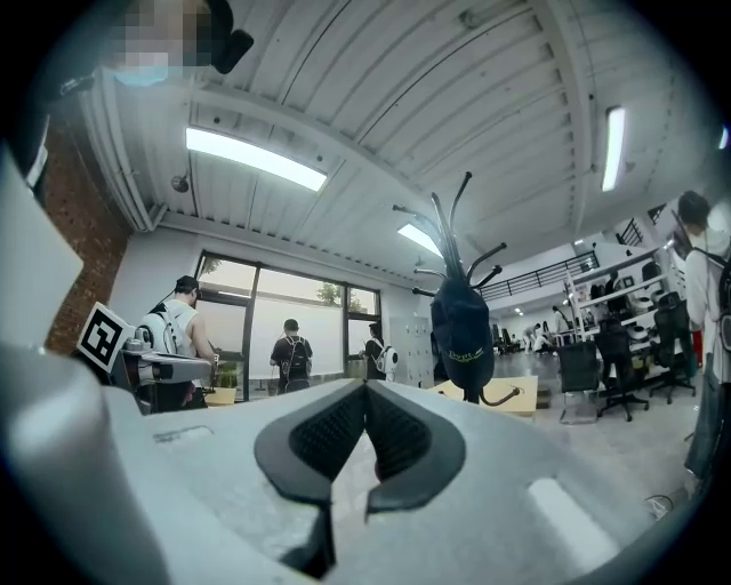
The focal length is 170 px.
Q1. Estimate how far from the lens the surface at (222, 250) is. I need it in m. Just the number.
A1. 2.14

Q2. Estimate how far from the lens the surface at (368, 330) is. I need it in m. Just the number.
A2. 3.61

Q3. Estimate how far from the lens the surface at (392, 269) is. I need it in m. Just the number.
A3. 3.74

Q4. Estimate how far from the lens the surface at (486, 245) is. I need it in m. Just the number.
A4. 2.74

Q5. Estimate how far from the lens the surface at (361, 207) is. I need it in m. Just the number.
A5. 2.02

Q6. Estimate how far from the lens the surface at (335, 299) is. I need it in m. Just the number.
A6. 3.35

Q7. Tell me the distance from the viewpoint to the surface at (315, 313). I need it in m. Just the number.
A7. 3.04

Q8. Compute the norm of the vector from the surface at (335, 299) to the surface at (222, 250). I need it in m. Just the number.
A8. 2.15

